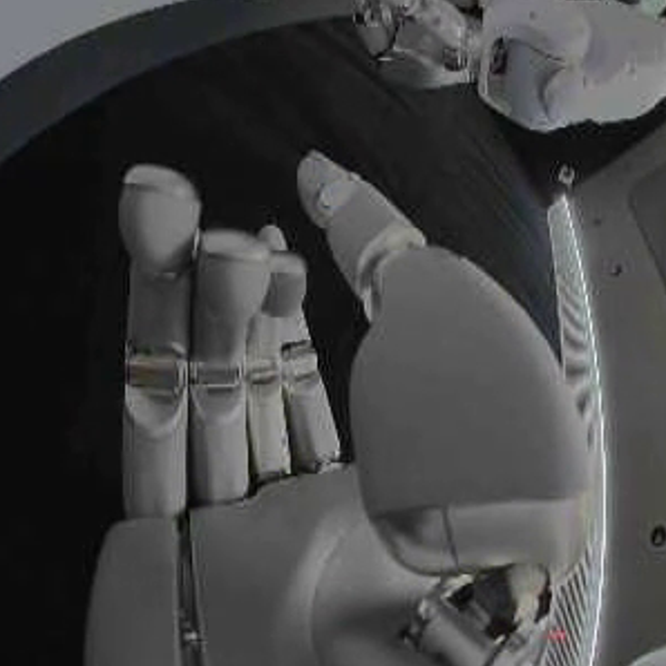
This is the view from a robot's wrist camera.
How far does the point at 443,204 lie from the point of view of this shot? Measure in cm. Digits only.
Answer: 123.9
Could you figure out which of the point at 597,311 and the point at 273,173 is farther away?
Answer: point at 597,311
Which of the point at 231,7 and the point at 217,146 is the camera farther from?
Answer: point at 217,146
